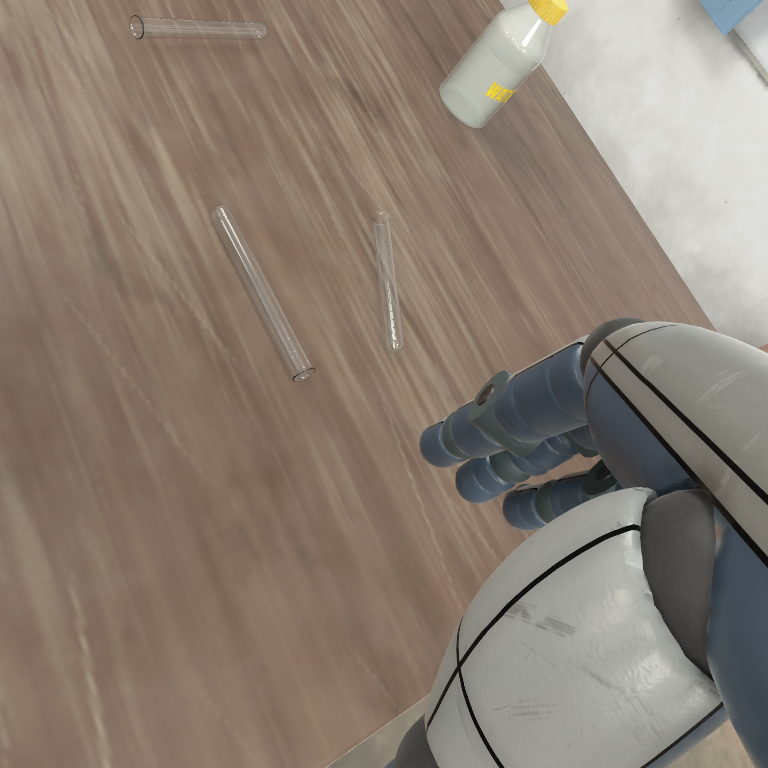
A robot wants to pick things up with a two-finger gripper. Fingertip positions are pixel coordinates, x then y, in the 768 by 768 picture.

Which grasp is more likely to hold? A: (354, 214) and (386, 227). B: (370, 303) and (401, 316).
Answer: B

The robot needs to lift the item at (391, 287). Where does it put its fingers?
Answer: [[366, 276], [399, 288]]

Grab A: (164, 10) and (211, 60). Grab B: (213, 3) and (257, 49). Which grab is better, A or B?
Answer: A

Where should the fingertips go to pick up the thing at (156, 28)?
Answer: [[198, 16], [228, 54]]

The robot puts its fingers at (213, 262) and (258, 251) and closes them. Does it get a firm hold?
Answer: Yes

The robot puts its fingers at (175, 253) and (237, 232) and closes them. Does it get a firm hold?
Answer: No

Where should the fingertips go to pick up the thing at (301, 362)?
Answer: [[224, 280], [273, 284]]

